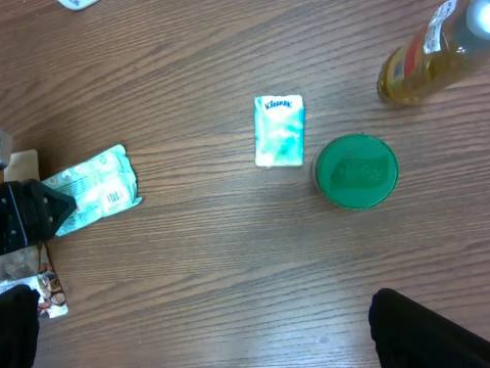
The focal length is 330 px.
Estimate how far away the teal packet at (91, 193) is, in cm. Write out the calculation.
True span ≈ 7.2 cm
Edge pixels: (79, 163), (100, 216)
Span in the image = sqrt((100 - 79)^2 + (216 - 163)^2) = 57 px
Distance from the camera = focal length * true span / span in the image = 330 * 7.2 / 57 = 41.7 cm
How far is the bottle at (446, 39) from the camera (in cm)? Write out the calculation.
True span ≈ 4.6 cm
Edge pixels: (430, 21), (473, 70)
Span in the image = sqrt((473 - 430)^2 + (70 - 21)^2) = 65 px
Distance from the camera = focal length * true span / span in the image = 330 * 4.6 / 65 = 23.4 cm
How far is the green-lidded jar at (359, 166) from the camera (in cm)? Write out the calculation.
True span ≈ 6.4 cm
Edge pixels: (329, 197), (384, 142)
Span in the image = sqrt((384 - 329)^2 + (197 - 142)^2) = 78 px
Distance from the camera = focal length * true span / span in the image = 330 * 6.4 / 78 = 27.1 cm
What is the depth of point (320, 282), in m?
0.378
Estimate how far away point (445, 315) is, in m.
0.350
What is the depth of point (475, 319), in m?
0.344
